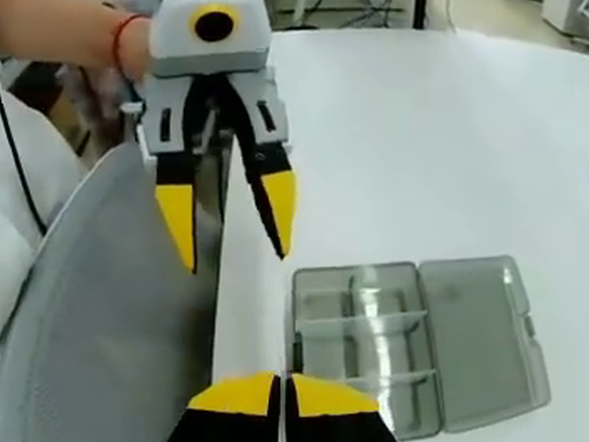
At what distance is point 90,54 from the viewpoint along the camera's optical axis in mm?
256

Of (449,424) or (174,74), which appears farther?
(449,424)

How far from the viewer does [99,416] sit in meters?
0.216

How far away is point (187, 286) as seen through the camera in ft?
1.151

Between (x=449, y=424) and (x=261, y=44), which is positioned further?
(x=449, y=424)

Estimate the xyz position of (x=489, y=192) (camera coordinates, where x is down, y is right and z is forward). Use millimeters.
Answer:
(-36, 256, 412)

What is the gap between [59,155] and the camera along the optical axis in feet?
0.866

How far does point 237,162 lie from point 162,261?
0.630ft

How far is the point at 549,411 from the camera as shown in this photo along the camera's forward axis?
245mm

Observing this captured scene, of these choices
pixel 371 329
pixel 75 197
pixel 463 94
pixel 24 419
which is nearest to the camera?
pixel 24 419

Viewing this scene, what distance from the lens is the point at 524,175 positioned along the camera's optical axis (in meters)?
0.426

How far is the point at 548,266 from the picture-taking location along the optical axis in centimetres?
34.1

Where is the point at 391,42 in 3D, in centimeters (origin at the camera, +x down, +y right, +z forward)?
(-38.3, 21.0, 66.9)

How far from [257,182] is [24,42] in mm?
299

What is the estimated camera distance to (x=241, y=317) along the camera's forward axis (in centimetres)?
33.8

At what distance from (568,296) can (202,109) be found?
16.84 inches

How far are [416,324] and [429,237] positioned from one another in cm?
11.9

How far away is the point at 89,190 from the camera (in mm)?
265

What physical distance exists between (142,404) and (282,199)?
0.714ft

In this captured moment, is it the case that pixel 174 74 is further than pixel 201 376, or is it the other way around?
pixel 201 376

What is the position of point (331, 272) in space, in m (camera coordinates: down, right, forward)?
(0.047, 0.033, 0.318)

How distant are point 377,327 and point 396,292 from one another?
0.045m

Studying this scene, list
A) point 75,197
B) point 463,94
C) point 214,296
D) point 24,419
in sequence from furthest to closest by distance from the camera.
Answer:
1. point 463,94
2. point 214,296
3. point 75,197
4. point 24,419
